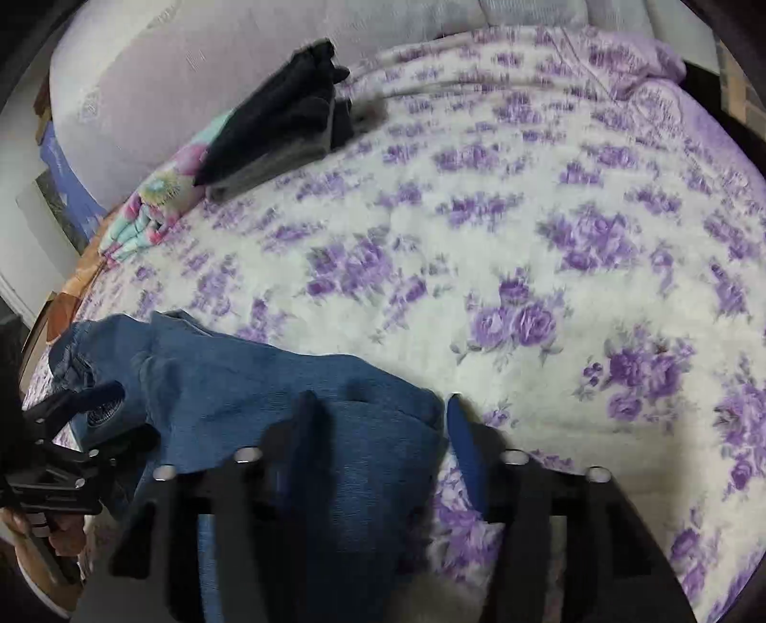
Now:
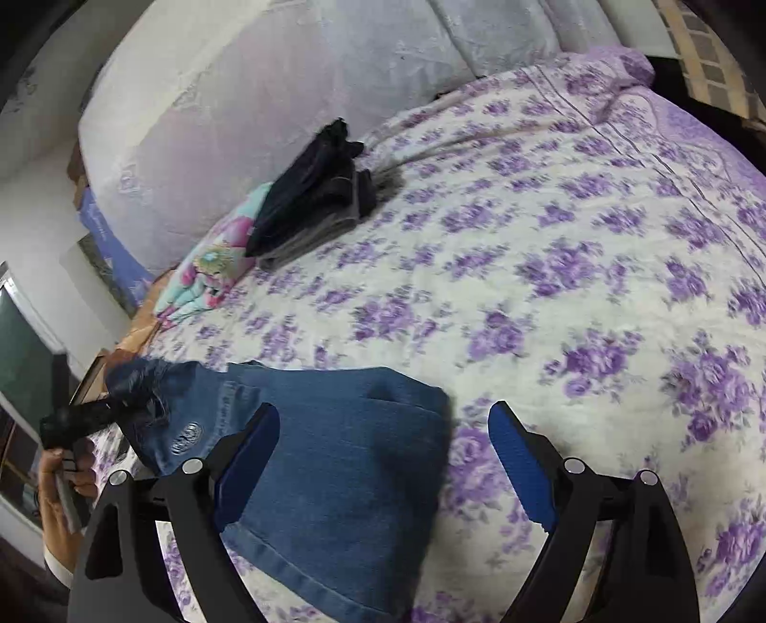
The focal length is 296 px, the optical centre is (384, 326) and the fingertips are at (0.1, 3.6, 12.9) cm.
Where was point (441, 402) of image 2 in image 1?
[432, 411]
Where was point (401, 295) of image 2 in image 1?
[376, 238]
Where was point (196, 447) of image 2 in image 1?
[113, 420]
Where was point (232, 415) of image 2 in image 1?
[148, 393]
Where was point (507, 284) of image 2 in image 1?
[527, 244]
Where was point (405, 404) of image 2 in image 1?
[380, 407]
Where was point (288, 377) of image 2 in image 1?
[221, 350]
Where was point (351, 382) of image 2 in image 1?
[311, 374]
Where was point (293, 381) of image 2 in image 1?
[227, 358]
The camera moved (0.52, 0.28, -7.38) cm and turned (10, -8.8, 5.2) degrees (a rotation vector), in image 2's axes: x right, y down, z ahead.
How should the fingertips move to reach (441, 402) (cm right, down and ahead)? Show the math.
Match in image 1: (432, 411)
Lens distortion: small
Corrected for the turn = (432, 411) rotated by (-10, 8.8, -5.2) degrees = (497, 468)
Disparity in y = 468 - 402 = 66 px
Pixels from centre = 468 - 326 = 142 px
Depth = (focal length * move down - pixels from centre * move ahead) / disparity = (296 * 0.28 - 142 * (-7.38)) / 66 = (82.88 - (-1047.96)) / 66 = 1130.84 / 66 = 17.1 cm
Right of the camera: about 3.4 cm
Down from the camera: about 4.5 cm
Offset = (right, down, depth) - fingertips = (3.4, 4.5, 17.1) - (0.1, 3.6, 12.9) = (3.3, 0.9, 4.2) cm
Between the fingers? no
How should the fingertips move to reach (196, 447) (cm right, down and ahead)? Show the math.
Match in image 1: (113, 420)
Lens distortion: too large to triangulate
Estimated depth: about 23.5 cm
Right of the camera: about -19.0 cm
Down from the camera: about 12.2 cm
Offset = (right, down, depth) - fingertips = (-19.0, 12.2, 23.5) - (0.1, 3.6, 12.9) = (-19.1, 8.6, 10.6) cm
Between the fingers? no
